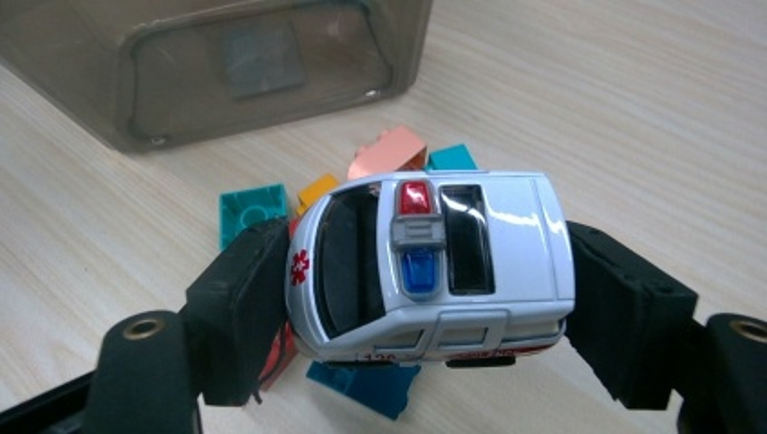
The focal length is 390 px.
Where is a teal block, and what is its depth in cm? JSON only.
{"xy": [254, 205], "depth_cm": 19.9}
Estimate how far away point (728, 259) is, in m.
0.202
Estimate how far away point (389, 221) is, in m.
0.074
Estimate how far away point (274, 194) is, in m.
0.199
